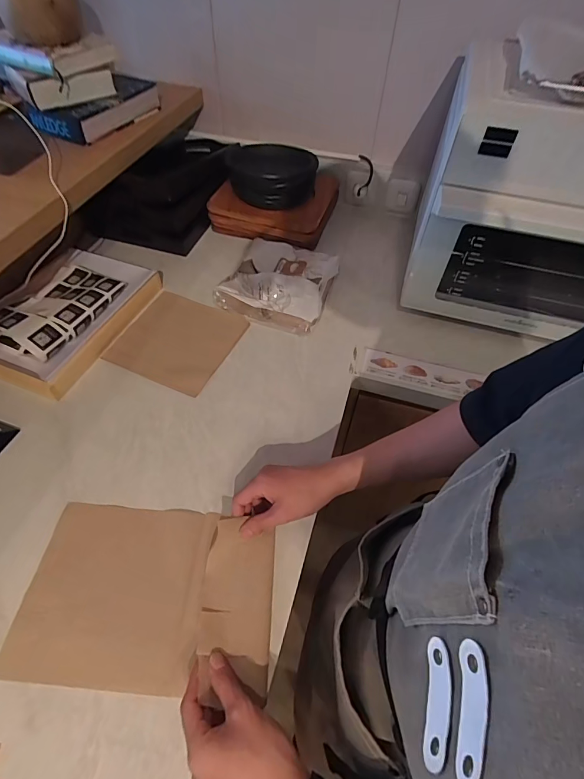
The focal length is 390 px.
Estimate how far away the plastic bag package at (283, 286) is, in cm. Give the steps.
Endpoints: (220, 282), (321, 315)
Real span ~ 21.8 cm
Span in pixels = sqrt((321 - 220)**2 + (315 - 282)**2) = 106 px
Distance = focal length * real span / span in pixels = 390 * 21.8 / 106 = 80.2 cm
